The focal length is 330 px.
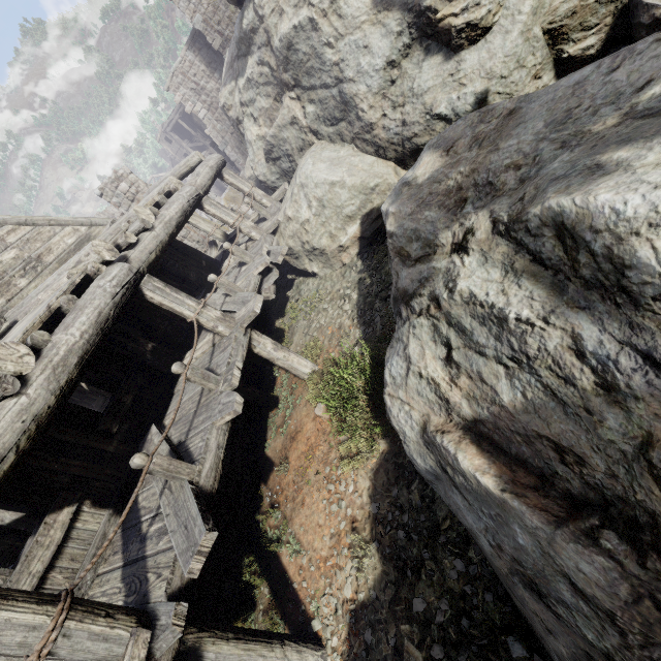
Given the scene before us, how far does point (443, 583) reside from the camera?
12.1 feet

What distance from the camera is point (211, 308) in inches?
251

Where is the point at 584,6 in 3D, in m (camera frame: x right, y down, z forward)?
(3.85, -4.91, 5.02)

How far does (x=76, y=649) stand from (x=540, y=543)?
4.03 meters

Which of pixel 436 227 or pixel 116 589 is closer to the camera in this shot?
pixel 436 227

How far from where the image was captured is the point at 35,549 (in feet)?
15.1

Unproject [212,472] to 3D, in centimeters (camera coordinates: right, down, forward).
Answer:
(-161, 193, 450)

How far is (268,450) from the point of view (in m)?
7.54

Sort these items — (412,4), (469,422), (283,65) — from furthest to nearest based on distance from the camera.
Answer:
(283,65), (412,4), (469,422)

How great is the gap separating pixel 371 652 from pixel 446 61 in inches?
360

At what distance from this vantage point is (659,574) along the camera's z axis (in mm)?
1396

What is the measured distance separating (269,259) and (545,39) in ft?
21.1

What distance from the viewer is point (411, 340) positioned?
3.18m

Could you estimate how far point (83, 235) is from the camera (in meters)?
8.33

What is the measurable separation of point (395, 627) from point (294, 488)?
2.90 m

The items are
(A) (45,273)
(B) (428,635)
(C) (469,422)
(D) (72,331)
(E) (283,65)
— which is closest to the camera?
(C) (469,422)

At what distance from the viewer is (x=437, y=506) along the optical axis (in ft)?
13.6

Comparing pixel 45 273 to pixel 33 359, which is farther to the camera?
pixel 45 273

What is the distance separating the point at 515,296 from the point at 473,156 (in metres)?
1.37

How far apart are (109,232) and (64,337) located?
3600 millimetres

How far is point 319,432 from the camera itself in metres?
6.57

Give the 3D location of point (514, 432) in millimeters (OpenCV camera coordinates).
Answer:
(1230, 679, 2205)

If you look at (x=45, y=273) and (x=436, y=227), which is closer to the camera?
(x=436, y=227)
